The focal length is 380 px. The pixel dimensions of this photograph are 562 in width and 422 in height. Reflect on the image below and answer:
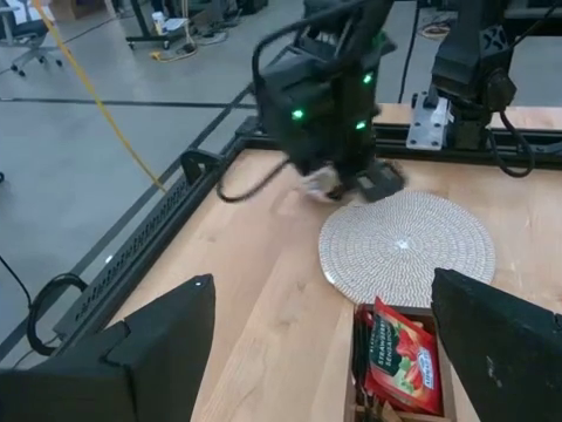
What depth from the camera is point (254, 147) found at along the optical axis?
665 mm

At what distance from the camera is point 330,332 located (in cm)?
37.8

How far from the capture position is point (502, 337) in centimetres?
7.4

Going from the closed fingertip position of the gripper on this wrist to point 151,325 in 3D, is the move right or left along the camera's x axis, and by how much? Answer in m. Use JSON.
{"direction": "left", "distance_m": 0.036}

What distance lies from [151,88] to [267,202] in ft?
10.358

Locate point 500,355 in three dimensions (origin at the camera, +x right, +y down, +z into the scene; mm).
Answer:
(45, 29, 75)

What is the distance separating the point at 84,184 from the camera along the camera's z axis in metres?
2.303

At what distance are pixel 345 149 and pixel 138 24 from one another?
4612mm

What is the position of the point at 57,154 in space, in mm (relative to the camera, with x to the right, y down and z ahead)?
(-1574, -400, 2679)

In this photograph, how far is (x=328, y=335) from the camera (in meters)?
0.377

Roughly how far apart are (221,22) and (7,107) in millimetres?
2348

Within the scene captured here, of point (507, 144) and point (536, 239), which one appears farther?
point (507, 144)

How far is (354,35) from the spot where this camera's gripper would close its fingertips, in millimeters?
286

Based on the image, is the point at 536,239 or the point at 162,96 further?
the point at 162,96

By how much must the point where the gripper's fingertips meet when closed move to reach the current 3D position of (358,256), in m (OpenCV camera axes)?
(0.079, 0.032, 0.329)

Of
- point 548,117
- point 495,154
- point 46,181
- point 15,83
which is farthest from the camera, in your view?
point 15,83

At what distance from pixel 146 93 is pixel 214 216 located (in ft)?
10.036

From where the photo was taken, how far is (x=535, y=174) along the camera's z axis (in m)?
0.500

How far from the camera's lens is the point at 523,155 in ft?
1.671

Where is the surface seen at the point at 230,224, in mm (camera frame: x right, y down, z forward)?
(-71, 19, 528)

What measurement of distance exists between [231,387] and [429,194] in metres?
0.345

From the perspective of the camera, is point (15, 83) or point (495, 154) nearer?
point (495, 154)

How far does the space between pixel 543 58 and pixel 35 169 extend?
347.7 cm

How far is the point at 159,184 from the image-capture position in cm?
214.2

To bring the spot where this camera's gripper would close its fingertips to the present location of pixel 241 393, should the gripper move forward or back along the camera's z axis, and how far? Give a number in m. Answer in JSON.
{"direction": "forward", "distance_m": 0.238}

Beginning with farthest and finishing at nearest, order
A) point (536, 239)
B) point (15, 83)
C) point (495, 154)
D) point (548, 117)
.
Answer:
point (15, 83)
point (548, 117)
point (495, 154)
point (536, 239)

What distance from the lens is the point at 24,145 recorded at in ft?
9.410
